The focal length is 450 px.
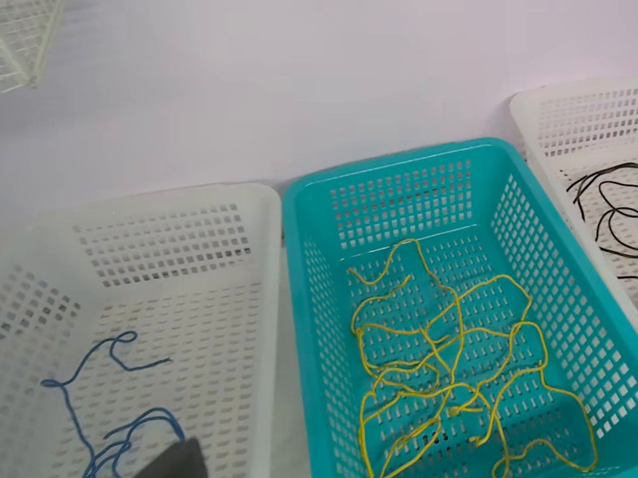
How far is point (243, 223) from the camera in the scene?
525mm

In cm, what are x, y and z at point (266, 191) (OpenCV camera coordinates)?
(-5.0, -4.8, 50.1)

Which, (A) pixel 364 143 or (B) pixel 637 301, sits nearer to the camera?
(B) pixel 637 301

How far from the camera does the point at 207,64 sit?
45.3cm

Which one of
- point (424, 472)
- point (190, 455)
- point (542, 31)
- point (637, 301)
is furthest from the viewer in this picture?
point (542, 31)

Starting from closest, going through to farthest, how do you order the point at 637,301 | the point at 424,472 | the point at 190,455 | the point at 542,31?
the point at 190,455
the point at 424,472
the point at 637,301
the point at 542,31

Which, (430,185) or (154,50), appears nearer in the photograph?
(154,50)

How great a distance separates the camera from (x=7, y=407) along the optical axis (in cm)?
47.4

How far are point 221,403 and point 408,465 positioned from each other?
0.612 feet

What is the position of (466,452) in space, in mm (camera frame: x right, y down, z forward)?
(132, 178, 392)

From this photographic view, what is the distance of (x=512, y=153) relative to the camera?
0.465m

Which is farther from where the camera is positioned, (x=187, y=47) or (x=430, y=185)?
(x=430, y=185)

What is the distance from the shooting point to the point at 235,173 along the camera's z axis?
543mm

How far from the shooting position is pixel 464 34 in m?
0.469

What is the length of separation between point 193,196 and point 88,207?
0.103 m

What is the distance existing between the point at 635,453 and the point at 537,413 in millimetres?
94

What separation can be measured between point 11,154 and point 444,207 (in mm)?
422

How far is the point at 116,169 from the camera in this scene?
20.25 inches

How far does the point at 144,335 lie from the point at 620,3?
656mm

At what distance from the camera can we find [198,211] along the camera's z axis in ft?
1.713

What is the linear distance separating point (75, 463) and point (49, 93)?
30.3 cm

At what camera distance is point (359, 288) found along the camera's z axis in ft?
1.704

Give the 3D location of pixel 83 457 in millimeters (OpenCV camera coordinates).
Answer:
(-197, 178, 471)
